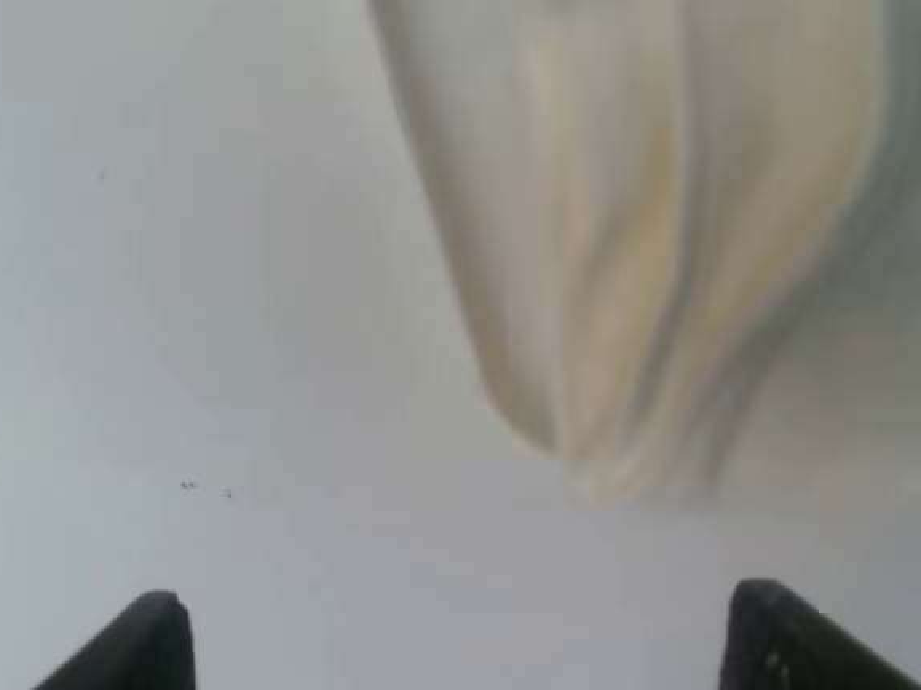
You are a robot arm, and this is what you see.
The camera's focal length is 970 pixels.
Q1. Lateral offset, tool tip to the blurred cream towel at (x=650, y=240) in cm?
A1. right: 4.8

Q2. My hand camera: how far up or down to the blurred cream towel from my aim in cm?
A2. up: 2.2

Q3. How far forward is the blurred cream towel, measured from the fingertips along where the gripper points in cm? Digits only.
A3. 10.7

